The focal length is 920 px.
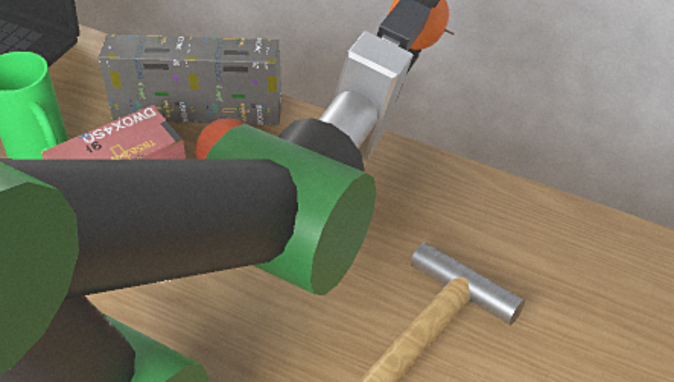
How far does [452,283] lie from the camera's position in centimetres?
84.5

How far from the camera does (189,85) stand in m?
0.99

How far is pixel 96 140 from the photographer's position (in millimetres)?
914

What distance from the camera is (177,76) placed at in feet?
3.23

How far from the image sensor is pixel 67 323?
1.647ft

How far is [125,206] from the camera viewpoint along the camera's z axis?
0.51 metres

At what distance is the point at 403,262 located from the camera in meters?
0.89

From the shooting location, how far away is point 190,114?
1024 millimetres
